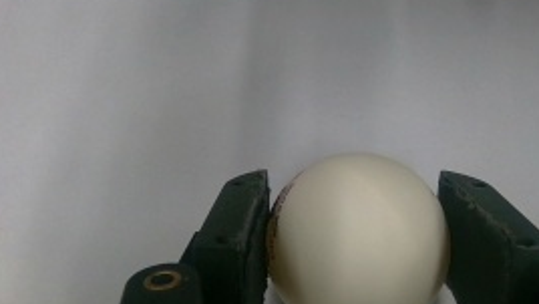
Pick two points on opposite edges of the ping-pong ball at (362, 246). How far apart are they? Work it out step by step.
Physical size ≈ 3.2 cm
Endpoints: (268, 246), (447, 246)
Apparent size = 447 - 268 = 179 px
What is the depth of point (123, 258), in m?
0.122
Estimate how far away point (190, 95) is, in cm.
14.0
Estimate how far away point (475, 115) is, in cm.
13.3
